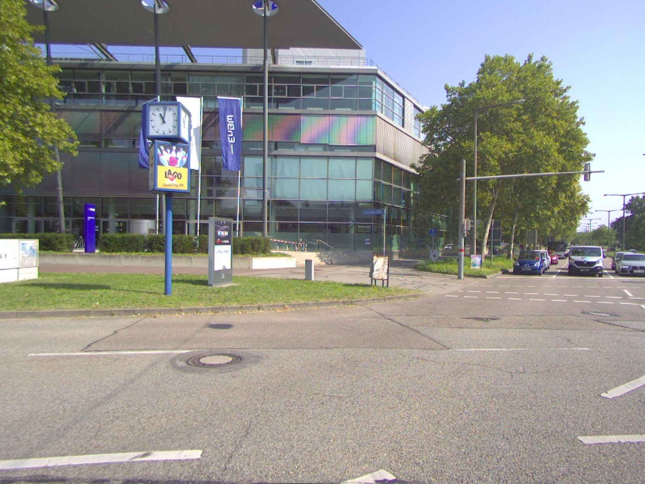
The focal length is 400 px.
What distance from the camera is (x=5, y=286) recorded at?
461 inches

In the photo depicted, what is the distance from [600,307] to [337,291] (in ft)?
25.5

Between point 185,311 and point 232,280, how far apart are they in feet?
19.1

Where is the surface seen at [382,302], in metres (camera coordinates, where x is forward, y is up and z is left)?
(12.39, -1.79, -1.85)

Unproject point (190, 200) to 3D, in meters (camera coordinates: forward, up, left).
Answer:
(37.76, 3.89, 12.84)

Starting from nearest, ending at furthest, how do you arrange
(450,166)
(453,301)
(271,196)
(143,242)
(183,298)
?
(183,298) < (453,301) < (143,242) < (450,166) < (271,196)

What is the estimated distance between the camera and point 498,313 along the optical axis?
35.3 feet

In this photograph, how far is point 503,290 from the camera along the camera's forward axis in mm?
16026

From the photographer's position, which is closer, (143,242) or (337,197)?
(143,242)

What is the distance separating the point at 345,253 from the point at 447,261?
846 centimetres

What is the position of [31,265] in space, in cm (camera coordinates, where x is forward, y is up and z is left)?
(1608, -95, 1229)

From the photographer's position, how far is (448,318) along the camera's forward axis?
9.40 m

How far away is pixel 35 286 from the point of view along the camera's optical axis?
1158cm

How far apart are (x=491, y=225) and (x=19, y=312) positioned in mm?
36411

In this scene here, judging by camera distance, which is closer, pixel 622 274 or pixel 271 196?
pixel 622 274

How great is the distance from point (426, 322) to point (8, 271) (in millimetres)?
15623

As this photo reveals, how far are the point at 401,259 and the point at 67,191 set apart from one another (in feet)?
101

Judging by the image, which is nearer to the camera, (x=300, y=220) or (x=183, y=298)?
(x=183, y=298)

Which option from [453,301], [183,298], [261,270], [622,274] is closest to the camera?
[183,298]

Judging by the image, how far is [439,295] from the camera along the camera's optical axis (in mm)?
14369

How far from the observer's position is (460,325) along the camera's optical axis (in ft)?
28.6

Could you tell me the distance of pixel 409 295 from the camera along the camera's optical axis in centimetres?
1420

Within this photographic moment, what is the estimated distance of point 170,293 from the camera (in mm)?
11096
